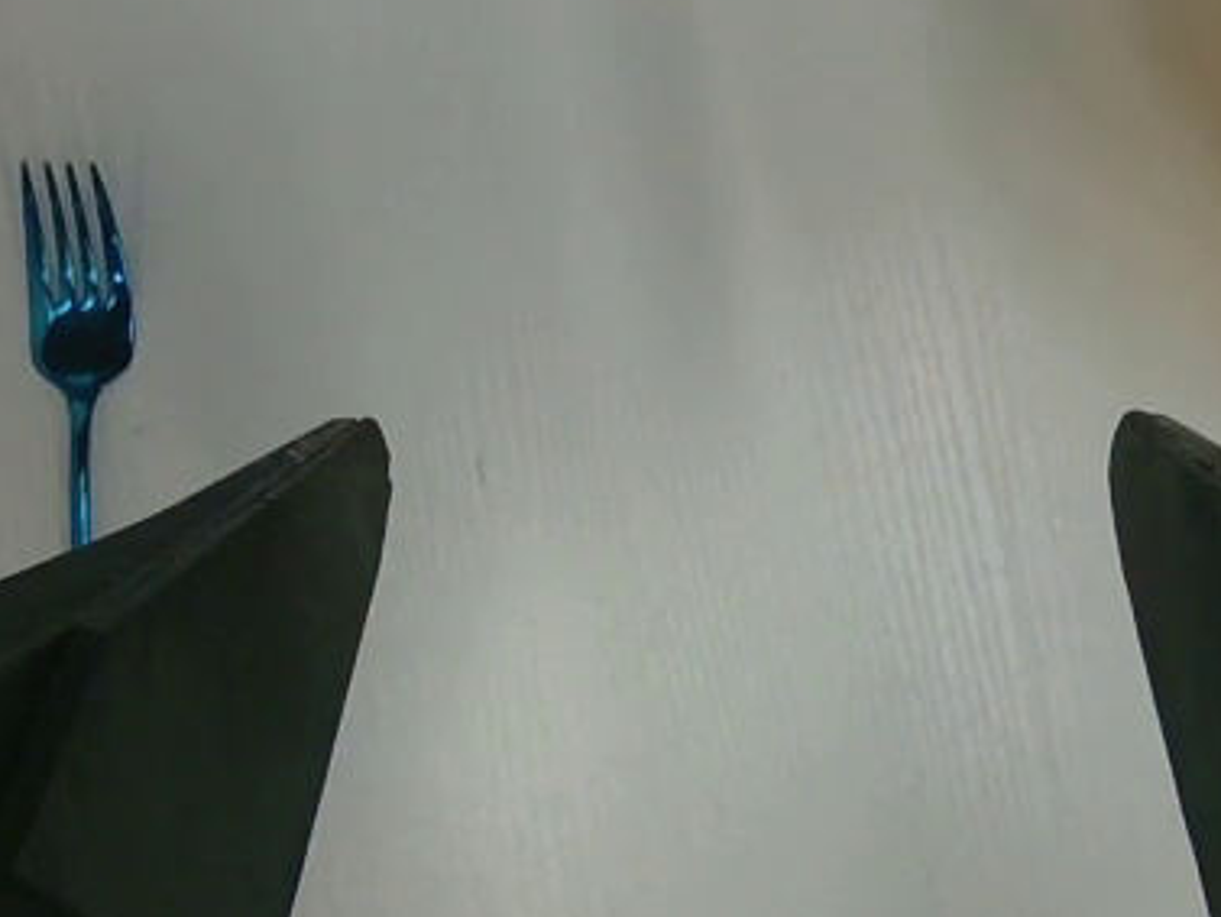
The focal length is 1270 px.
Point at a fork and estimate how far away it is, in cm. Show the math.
Position in the image: (82, 309)
Endpoints: (30, 356), (131, 349)
Size in pixels = √((131 - 30)² + (356 - 349)²) = 101 px
Actual size ≈ 2.4 cm
Depth = focal length · actual size / size in pixels = 1270 · 2.4 / 101 = 30.2 cm
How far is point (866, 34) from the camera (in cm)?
36.4
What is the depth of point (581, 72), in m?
0.35
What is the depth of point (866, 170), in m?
0.36
